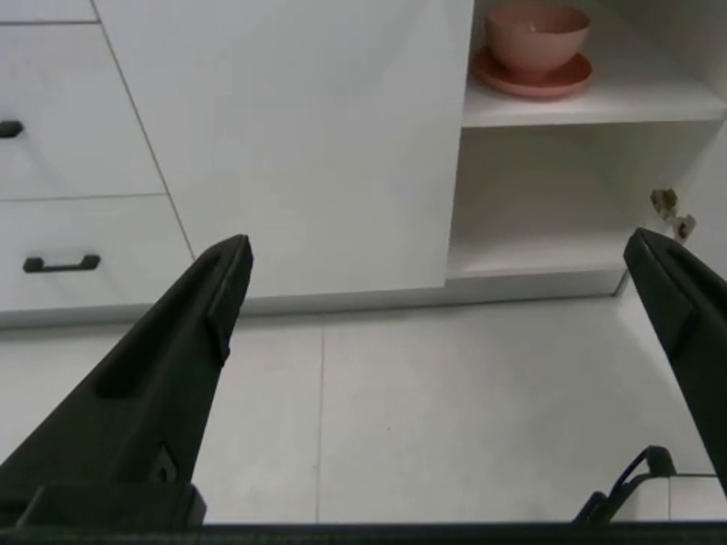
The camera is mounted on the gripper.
the point at (x=367, y=202) observed depth: 681 mm
measured depth of the point at (x=529, y=41): 629 mm
the point at (x=388, y=40) observed depth: 535 mm
the point at (x=671, y=208) z distance from camera: 751 mm
